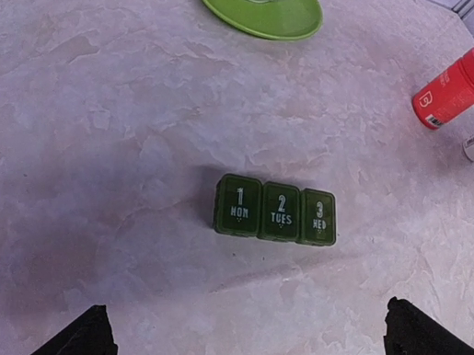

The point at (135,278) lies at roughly 197 millimeters from the camera.
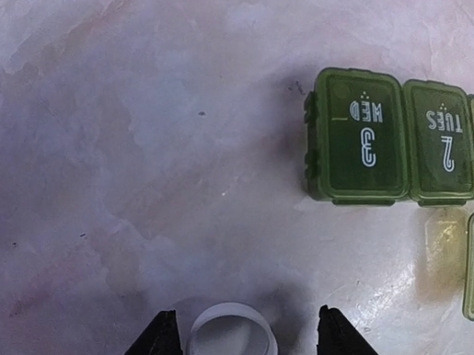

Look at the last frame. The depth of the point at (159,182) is 111 millimeters.
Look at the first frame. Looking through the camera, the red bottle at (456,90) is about 291 millimeters away.
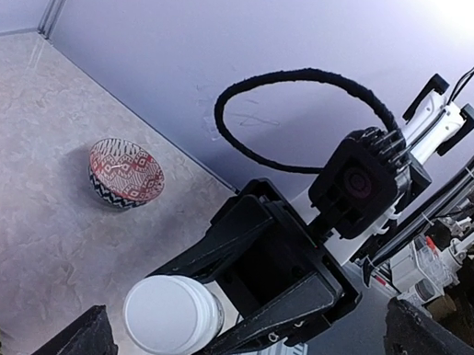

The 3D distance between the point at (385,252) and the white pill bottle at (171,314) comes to 744 millimeters.
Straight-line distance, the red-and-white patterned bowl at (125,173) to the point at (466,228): 1262 millimeters.
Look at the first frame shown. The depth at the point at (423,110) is 337 millimeters.
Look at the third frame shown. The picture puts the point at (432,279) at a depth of 720 millimeters.
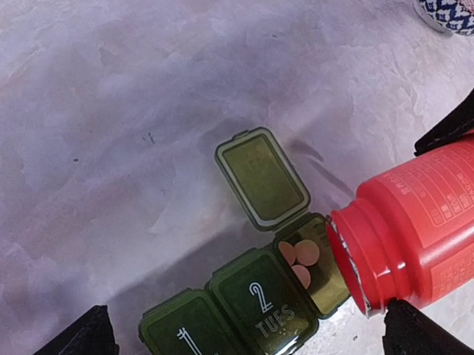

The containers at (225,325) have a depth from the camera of 106 millimeters.
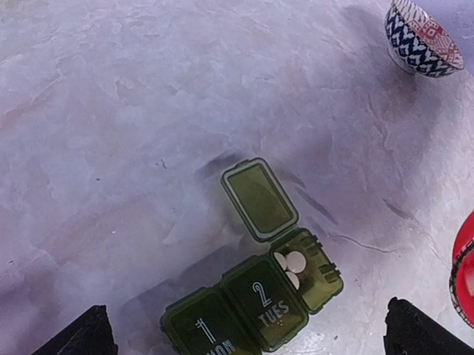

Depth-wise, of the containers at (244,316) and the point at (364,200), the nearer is the containers at (244,316).
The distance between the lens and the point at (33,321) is 116 millimeters.
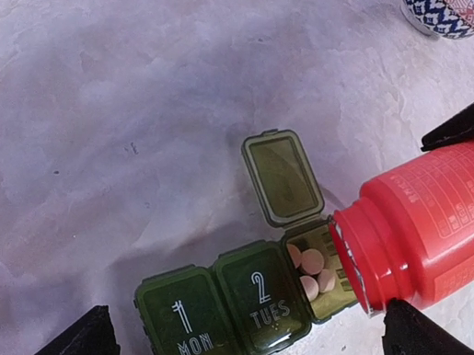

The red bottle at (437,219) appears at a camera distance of 81 millimeters.
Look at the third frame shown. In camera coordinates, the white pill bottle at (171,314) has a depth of 100 millimeters.
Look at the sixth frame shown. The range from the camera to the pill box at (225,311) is 106 millimeters.
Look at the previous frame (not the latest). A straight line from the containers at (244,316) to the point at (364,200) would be 129 millimeters long.
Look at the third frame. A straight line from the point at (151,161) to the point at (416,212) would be 592 millimeters long.
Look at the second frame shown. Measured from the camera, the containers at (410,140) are 90 millimeters away.
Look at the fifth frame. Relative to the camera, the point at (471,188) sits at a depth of 285 millimeters.
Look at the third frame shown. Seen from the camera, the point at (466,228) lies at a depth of 1076 millimeters.
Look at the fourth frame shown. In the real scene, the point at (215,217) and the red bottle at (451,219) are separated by 96 millimeters, point to point.
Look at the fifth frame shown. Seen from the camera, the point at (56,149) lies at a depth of 156 millimeters.
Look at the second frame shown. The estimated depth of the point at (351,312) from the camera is 106 millimeters.
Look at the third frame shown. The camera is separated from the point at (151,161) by 489 millimeters.
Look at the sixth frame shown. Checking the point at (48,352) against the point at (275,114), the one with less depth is the point at (48,352).
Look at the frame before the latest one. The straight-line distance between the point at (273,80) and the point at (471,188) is 242 millimeters.
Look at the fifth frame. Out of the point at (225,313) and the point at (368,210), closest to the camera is the point at (225,313).
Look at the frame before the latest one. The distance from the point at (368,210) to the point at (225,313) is 133 millimeters.
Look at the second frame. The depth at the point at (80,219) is 108 millimeters.
